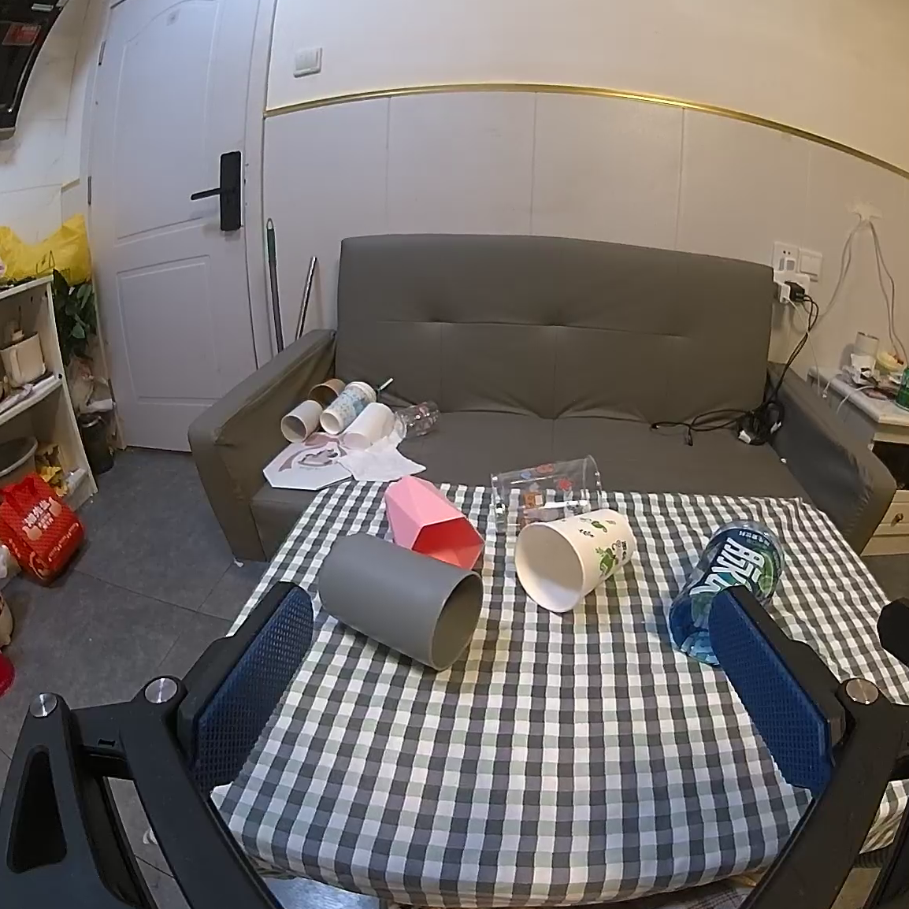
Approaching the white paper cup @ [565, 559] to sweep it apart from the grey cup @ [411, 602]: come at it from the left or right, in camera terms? Left
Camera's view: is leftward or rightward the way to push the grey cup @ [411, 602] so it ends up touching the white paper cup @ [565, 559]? Rightward
